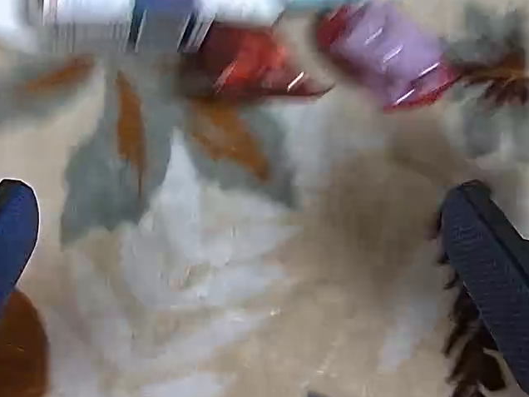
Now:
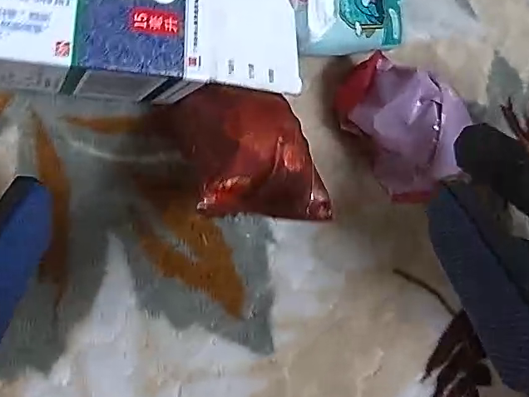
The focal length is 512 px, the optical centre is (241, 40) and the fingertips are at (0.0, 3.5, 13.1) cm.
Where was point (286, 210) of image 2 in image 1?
[281, 89]
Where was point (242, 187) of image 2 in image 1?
[248, 74]
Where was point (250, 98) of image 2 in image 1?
[244, 30]
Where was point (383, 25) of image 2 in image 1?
out of view
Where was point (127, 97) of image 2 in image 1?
[171, 44]
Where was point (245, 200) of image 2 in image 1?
[246, 87]
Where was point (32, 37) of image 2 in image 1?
[109, 3]
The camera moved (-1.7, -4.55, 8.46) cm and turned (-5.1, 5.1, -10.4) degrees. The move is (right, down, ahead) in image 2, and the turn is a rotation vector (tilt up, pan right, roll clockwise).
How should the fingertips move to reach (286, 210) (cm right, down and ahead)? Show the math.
Same point in image 1: (281, 89)
Lens distortion: small
With the camera's turn undone = (281, 89) rotated by (5.1, -5.1, 10.4) degrees = (230, 46)
Shift in y = 46 - 210 = -164 px
Pixels from centre = 46 - 40 = 6 px
Depth = (focal length × move down - pixels from centre × move ahead) / shift = (512 × (-4.55) - 6 × 8.46) / (-164) = (-2329.6 - 50.76) / (-164) = -2380.36 / (-164) = 14.5 cm
Right of the camera ≈ 1.3 cm
Down from the camera ≈ 5.0 cm
Offset = (right, down, depth) - fingertips = (1.3, 5.0, 14.5) - (0.0, 3.5, 13.1) = (1.3, 1.5, 1.4) cm
Between the fingers? no
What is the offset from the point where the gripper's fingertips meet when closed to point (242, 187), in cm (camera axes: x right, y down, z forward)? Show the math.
Same point in image 1: (248, 74)
Lens distortion: small
With the camera's turn undone = (248, 74) rotated by (5.1, -5.1, 10.4) degrees = (200, 25)
Shift in y = 25 - 187 = -162 px
Pixels from centre = 25 - 40 = -15 px
Depth = (focal length × move down - pixels from centre × move ahead) / shift = (512 × (-4.55) - (-15) × 8.46) / (-162) = (-2329.6 - (-126.9)) / (-162) = -2202.7 / (-162) = 13.6 cm
Right of the camera = (x - centre x) × depth / focal length = (242 - 241) × 13.6 / 512 = 0.0 cm
Down from the camera = (y - centre y) × depth / focal length = (187 - 40) × 13.6 / 512 = 3.9 cm
Offset = (right, down, depth) - fingertips = (0.0, 3.9, 13.6) - (0.0, 3.5, 13.1) = (0.0, 0.4, 0.5) cm
Between the fingers? yes
